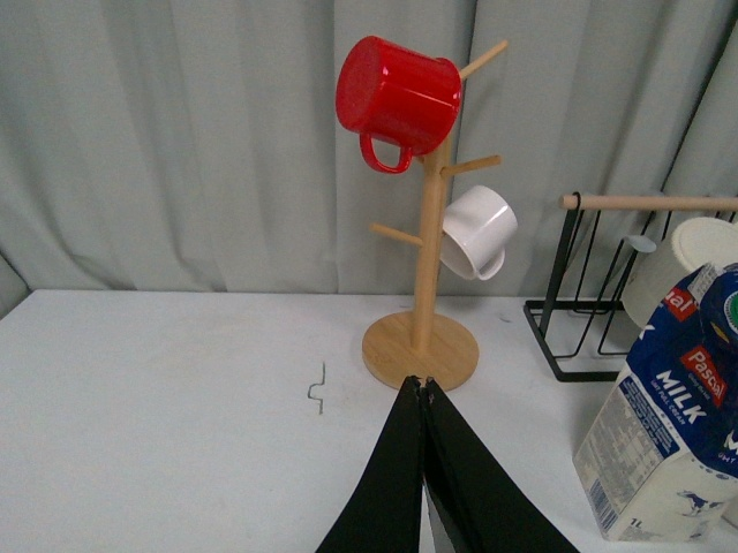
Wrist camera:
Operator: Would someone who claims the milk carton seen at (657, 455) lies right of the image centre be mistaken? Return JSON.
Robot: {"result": "no"}
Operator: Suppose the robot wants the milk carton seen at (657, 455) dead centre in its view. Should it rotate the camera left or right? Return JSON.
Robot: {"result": "right"}
